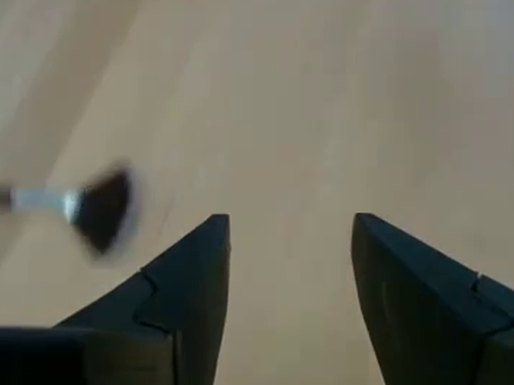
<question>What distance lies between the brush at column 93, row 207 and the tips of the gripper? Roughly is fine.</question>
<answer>Around 16 centimetres to the brush at column 93, row 207.</answer>
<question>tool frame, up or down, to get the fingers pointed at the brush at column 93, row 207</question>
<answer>Move the gripper down.</answer>
